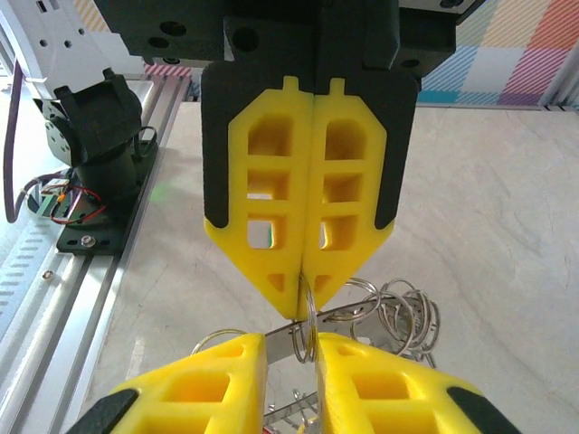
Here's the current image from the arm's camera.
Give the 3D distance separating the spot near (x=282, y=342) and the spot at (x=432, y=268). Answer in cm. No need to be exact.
33

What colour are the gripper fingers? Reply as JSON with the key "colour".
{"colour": "yellow"}

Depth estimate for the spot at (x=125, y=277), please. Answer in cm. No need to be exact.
37

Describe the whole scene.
Two robot grippers with matching fingers meet over a pale, marbled surface, with a metal ring between them. More metal rings and some flat metal pieces lie just behind. A metal rail with a black robot part and some wires runs along the left, and a patterned, multicoloured surface is at the back.

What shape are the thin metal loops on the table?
Round rings

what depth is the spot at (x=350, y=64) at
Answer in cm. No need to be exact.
8

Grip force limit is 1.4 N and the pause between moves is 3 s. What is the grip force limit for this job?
1.4 N

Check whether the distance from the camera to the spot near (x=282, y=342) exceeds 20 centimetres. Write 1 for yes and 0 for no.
0

